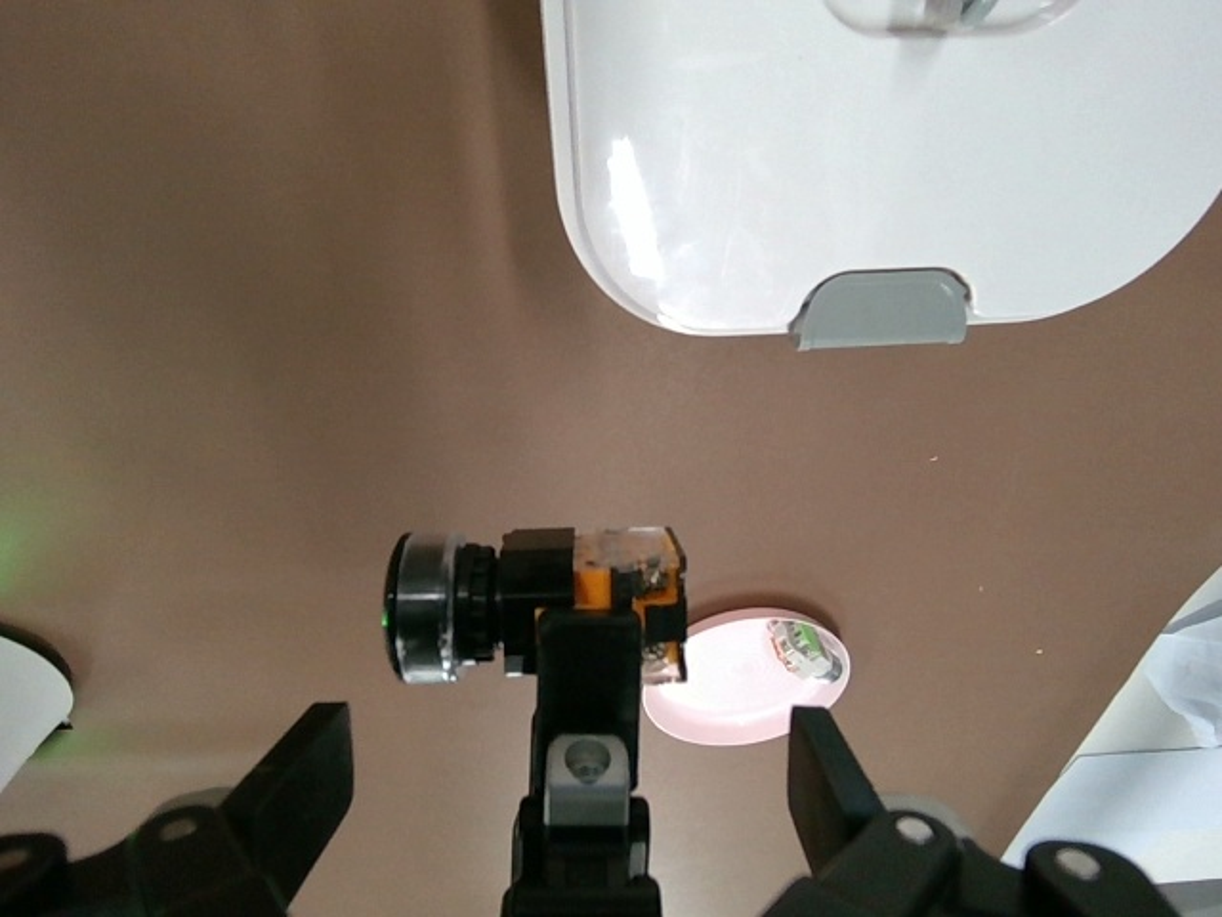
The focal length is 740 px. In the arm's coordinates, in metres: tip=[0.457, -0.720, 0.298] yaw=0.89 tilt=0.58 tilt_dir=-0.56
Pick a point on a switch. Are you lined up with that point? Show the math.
Switch: pixel (615, 583)
Going straight down, the gripper lands at: (547, 246)
Error right in the image ≈ 0.016 m
Error up in the image ≈ -0.012 m
Image right, in the arm's axes = (cos(yaw), sin(yaw)) = (cos(0.89), sin(0.89)) = (0.629, 0.777)
Image up, in the arm's axes = (-sin(yaw), cos(yaw)) = (-0.777, 0.629)
Move = error right × image right + error up × image up = 0.016 × (0.629, 0.777) + (-0.012) × (-0.777, 0.629) = (0.019, 0.005) m
Goal = tip + move = (0.457, -0.720) + (0.019, 0.005) = (0.476, -0.715) m
Distance to move = √(0.019² + 0.005²) = 0.01965 m
Lined up (within 0.02 m)? 0.01965 < 0.02, so yes
